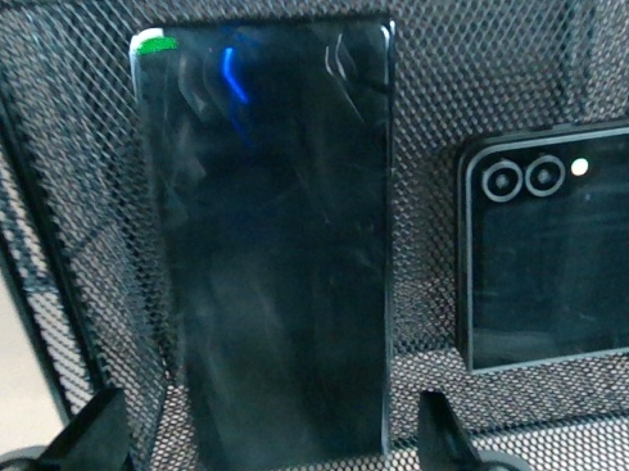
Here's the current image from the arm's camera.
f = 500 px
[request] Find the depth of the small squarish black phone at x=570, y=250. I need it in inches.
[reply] 6.4 in
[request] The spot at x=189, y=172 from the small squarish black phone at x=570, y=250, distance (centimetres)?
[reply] 12.6 cm
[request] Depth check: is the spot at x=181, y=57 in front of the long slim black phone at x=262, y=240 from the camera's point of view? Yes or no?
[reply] yes
